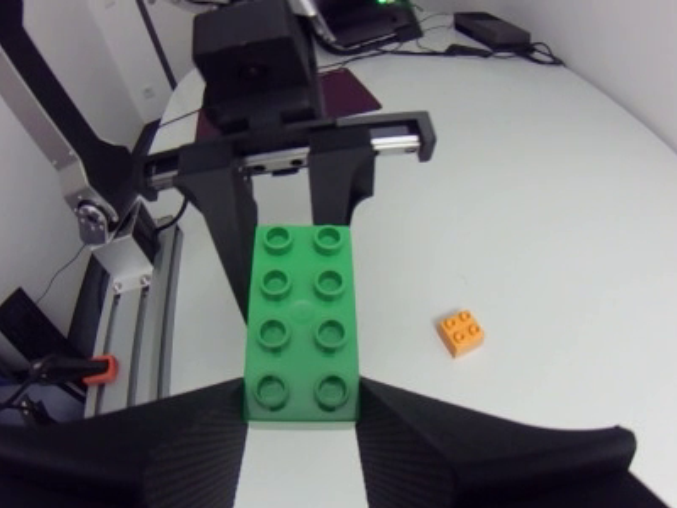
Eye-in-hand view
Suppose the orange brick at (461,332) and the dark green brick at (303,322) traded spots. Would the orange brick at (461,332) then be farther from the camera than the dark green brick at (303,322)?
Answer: No
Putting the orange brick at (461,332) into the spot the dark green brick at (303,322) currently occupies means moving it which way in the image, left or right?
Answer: Left
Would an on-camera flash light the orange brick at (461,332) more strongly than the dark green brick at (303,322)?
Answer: No
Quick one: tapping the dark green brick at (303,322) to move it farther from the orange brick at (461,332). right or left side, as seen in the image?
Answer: Right
